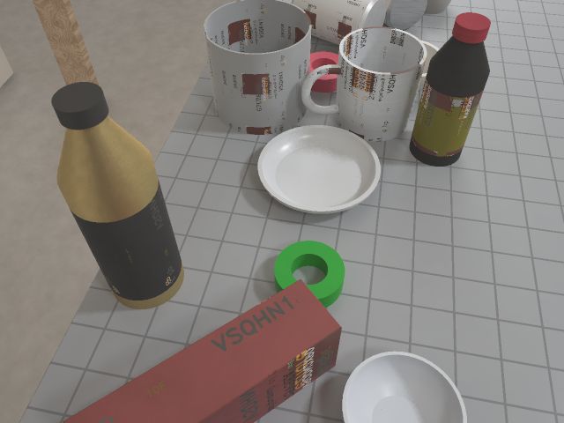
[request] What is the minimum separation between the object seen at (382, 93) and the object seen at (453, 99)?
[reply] 1.0 centimetres.
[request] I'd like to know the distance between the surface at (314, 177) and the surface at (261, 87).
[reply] 10.9 centimetres.
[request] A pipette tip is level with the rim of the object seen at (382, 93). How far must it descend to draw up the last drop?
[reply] 8.8 centimetres.
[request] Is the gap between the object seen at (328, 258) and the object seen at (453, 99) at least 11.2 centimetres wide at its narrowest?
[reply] Yes.
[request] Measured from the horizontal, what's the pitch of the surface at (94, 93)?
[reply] 0°.
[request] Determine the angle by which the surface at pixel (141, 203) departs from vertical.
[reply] 0°.
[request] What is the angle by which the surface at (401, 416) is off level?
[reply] 0°.
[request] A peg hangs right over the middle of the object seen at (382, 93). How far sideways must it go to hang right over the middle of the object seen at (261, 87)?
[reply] 13.4 centimetres.
